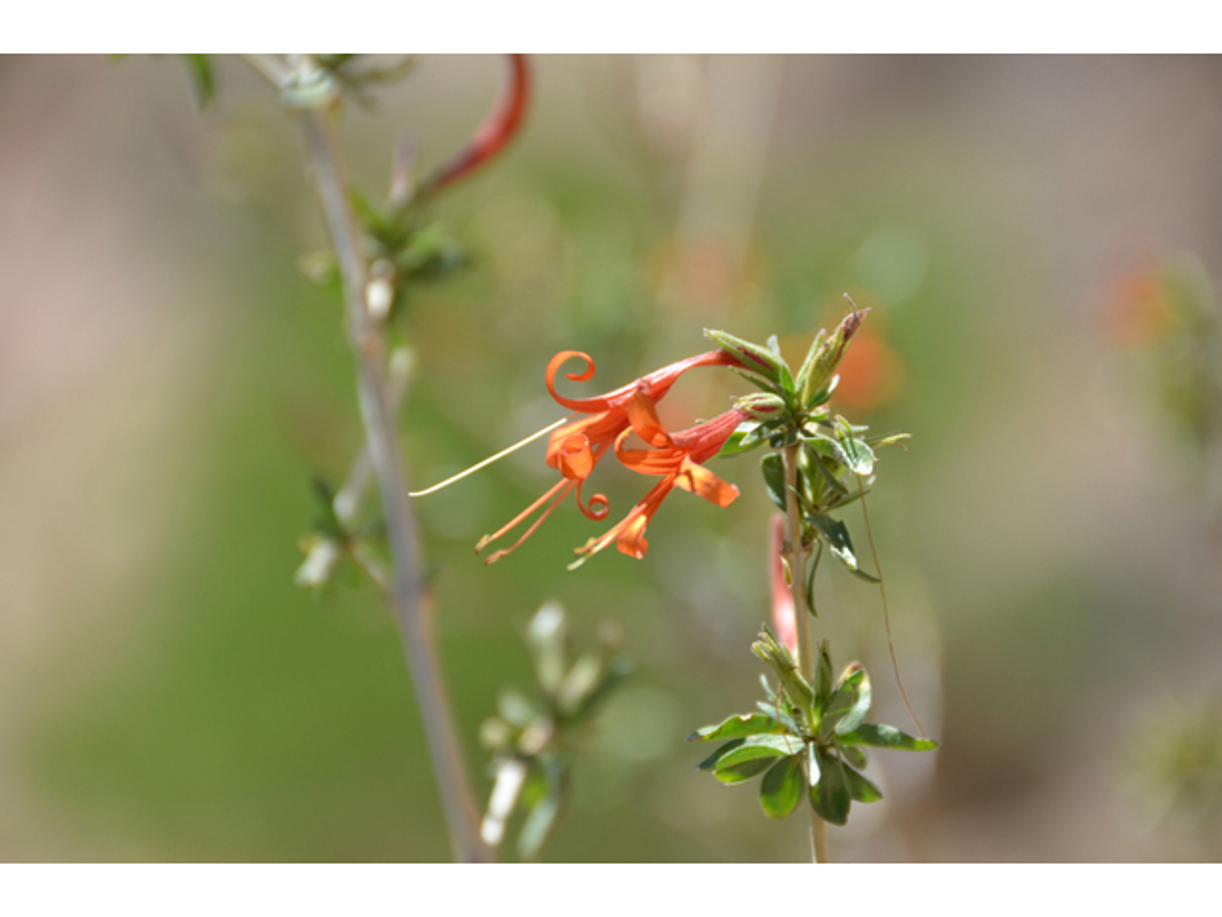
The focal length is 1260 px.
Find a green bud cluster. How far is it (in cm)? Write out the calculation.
Position in the image: (545, 730)
Endpoints: (518, 854), (564, 612)
Span in the image = sqrt((564 - 518)**2 + (854 - 612)**2) = 246 px
Actual span ~ 4.4 cm
Depth = focal length * actual span / span in the image = 1260 * 4.4 / 246 = 22.5 cm
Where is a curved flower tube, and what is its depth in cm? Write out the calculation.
Position in the image: (592, 436)
Endpoints: (485, 562), (711, 350)
Span in the image = sqrt((711 - 485)**2 + (562 - 350)**2) = 310 px
Actual span ~ 3.8 cm
Depth = focal length * actual span / span in the image = 1260 * 3.8 / 310 = 15.4 cm
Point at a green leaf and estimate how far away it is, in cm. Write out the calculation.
Position in the image: (884, 738)
Endpoints: (837, 736), (936, 746)
Span in the image = sqrt((936 - 837)**2 + (746 - 736)**2) = 100 px
Actual span ~ 1.2 cm
Depth = focal length * actual span / span in the image = 1260 * 1.2 / 100 = 15.1 cm
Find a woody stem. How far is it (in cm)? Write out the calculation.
Position in the image: (394, 499)
Endpoints: (314, 109), (468, 860)
Span in the image = sqrt((468 - 314)**2 + (860 - 109)**2) = 767 px
Actual span ~ 12.9 cm
Depth = focal length * actual span / span in the image = 1260 * 12.9 / 767 = 21.2 cm
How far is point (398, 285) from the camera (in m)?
0.213
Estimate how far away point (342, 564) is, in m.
0.213
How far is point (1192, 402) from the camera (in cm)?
31.4
